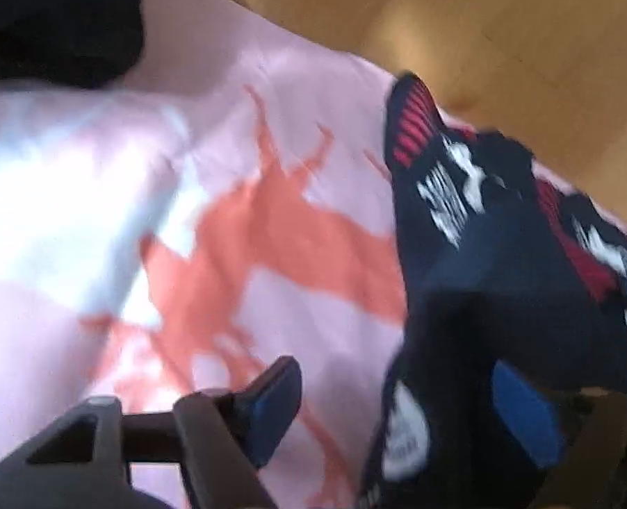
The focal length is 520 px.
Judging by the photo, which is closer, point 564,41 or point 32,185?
point 32,185

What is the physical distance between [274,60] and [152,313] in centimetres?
21.8

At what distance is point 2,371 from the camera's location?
0.434ft

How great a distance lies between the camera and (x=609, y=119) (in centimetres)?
42.3

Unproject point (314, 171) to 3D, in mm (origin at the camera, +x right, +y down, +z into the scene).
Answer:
(0, -43, 269)

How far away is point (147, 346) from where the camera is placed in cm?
16.3

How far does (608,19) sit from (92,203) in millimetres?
413

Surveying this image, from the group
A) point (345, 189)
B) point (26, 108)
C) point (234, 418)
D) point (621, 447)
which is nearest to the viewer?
point (621, 447)

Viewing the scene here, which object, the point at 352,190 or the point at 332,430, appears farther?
the point at 352,190

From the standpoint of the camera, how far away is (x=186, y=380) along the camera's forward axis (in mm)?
163

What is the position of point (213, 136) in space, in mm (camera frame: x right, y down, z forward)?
(-50, -57, 247)

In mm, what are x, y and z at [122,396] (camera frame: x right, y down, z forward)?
(-60, 43, 149)

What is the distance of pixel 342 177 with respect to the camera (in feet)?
0.91

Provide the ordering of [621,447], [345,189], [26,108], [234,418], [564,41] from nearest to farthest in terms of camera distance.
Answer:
[621,447], [234,418], [26,108], [345,189], [564,41]

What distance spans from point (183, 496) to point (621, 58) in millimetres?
463

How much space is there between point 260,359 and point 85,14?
168 mm

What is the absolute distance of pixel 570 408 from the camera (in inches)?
3.50

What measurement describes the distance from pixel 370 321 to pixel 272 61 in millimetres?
199

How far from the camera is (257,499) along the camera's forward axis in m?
0.07

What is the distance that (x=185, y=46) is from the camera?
11.52 inches

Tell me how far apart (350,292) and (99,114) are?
139 millimetres

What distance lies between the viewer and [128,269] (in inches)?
7.01
